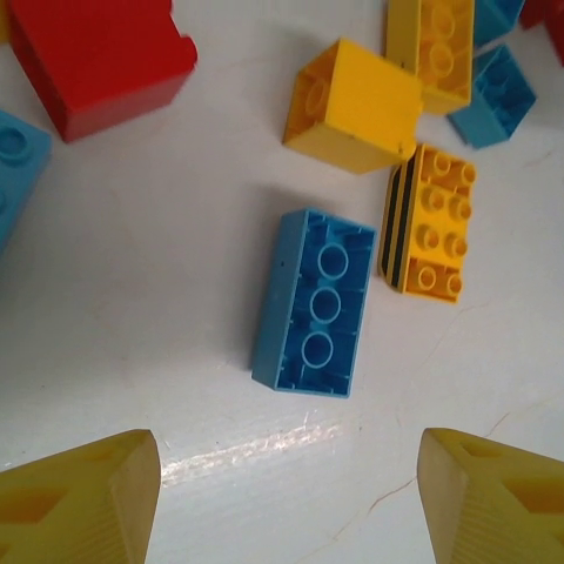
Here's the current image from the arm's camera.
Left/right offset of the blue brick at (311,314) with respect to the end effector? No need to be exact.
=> 0.01 metres right
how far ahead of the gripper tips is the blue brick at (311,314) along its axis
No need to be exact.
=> approximately 0.07 metres
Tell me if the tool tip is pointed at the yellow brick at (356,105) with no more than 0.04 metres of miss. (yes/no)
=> no
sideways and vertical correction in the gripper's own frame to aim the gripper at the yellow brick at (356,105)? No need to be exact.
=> 0.02 metres right, 0.06 metres up
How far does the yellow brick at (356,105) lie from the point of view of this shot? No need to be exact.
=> approximately 0.16 metres
